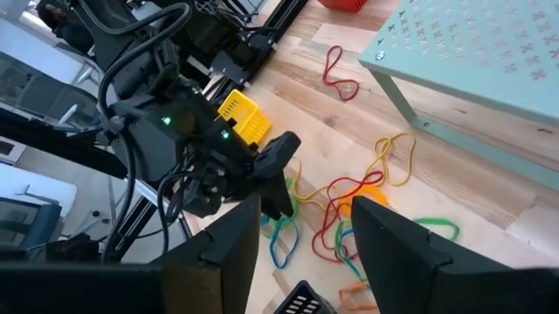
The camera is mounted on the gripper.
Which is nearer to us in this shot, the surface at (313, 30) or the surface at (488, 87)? the surface at (488, 87)
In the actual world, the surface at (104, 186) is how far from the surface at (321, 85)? 3.863 m
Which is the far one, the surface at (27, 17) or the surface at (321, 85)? the surface at (27, 17)
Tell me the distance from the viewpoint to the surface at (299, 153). 0.467 m
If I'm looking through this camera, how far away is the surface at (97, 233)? 3.039 m
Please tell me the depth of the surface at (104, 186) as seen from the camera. 3.571 m
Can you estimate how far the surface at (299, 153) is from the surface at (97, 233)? 3.357 m
